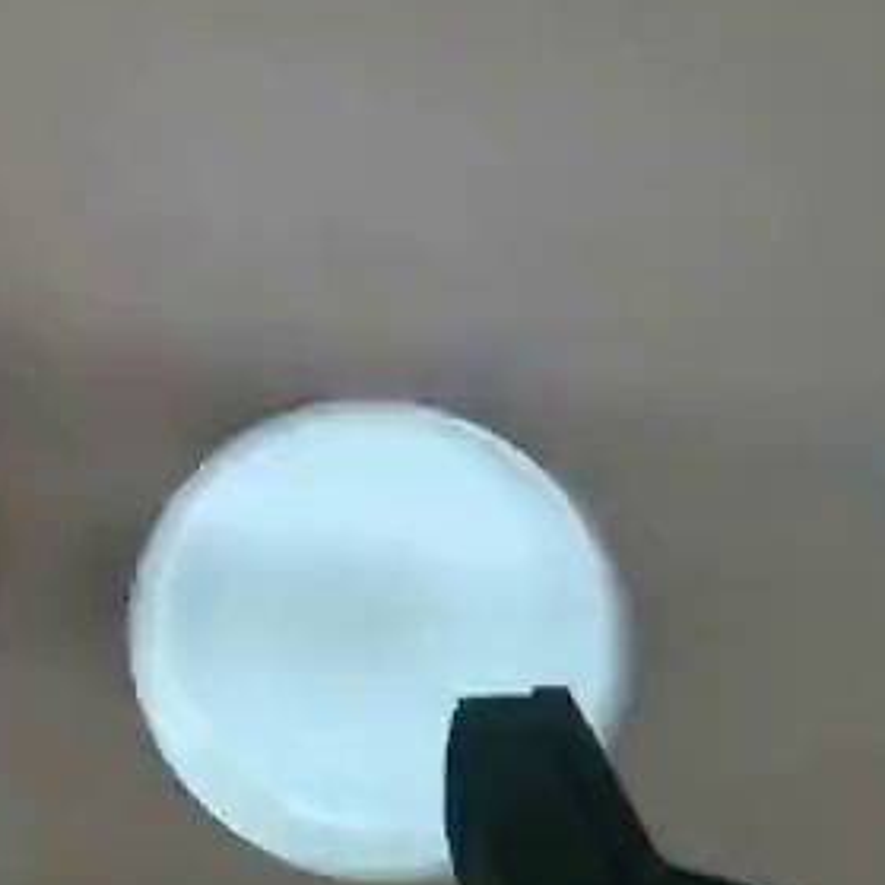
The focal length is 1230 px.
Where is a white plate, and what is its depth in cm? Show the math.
Location: (366, 569)
Opposite edges: (185, 785), (551, 476)
Apparent size = √((551 - 185)² + (785 - 476)²) = 479 px
Actual size ≈ 18.6 cm
Depth = focal length · actual size / apparent size = 1230 · 18.6 / 479 = 47.8 cm
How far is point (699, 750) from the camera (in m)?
0.489
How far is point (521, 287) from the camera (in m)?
0.482
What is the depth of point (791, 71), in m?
0.473
